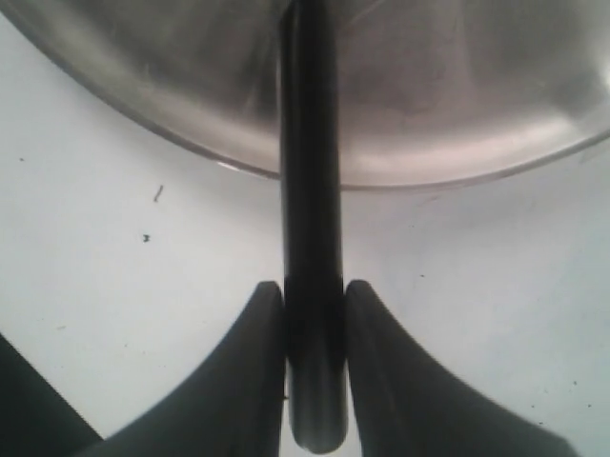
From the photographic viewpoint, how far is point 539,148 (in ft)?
0.529

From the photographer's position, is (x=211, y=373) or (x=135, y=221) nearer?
(x=211, y=373)

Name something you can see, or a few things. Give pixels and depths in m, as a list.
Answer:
- knife (311, 171): 0.112 m
- steel plate (428, 105): 0.154 m

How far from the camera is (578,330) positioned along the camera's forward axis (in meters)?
0.196

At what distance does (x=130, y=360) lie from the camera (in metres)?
0.196

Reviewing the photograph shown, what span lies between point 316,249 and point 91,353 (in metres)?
0.132

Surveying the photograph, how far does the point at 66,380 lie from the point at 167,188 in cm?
10.1

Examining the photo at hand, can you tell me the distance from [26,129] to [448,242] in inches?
5.98

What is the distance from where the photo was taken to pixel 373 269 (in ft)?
0.594

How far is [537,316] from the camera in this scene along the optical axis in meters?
0.192

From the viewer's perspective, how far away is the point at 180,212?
0.555 feet

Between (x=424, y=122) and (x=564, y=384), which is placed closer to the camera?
(x=424, y=122)

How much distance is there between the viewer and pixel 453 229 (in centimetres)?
17.5

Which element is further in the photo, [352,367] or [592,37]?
[592,37]

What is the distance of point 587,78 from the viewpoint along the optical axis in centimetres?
14.9

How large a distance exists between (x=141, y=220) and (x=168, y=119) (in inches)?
1.57

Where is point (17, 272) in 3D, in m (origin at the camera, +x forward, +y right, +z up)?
(0.178, -0.107, -0.025)

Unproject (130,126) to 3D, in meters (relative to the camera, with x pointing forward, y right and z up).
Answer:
(0.156, -0.057, 0.027)
